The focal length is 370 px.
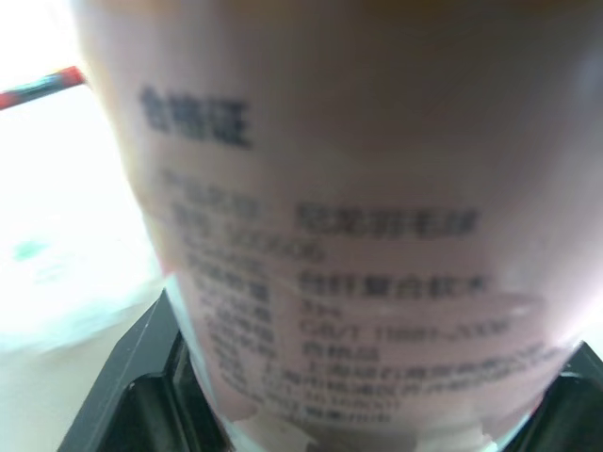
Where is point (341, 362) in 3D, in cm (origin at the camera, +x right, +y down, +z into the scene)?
(0.6, 2.0, 5.5)

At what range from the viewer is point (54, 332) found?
6.00 inches

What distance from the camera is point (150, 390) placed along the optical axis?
6.0 centimetres

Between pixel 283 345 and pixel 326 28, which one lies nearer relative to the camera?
pixel 326 28

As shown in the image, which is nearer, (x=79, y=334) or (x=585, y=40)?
(x=585, y=40)

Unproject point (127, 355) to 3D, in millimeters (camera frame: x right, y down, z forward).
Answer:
(-30, 22, 62)

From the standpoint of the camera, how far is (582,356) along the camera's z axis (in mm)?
66

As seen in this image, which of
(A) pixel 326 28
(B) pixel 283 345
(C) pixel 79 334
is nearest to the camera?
(A) pixel 326 28

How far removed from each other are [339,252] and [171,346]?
3.7cm

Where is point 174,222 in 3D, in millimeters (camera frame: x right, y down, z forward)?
(-18, -1, 53)

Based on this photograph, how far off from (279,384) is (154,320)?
2.6 centimetres

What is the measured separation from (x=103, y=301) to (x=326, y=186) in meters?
0.16

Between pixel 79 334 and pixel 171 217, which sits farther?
pixel 79 334

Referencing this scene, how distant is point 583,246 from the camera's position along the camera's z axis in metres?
0.05

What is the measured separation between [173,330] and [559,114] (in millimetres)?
65

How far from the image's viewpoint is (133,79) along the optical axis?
1.66 inches

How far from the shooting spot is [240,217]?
47mm

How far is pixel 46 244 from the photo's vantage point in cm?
19.6

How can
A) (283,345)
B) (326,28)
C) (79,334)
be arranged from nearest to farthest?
(326,28) → (283,345) → (79,334)

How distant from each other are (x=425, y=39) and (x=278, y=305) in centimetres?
3.7

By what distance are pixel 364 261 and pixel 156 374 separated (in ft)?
0.13

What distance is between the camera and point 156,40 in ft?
0.13

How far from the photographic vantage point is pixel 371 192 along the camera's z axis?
4.2 centimetres
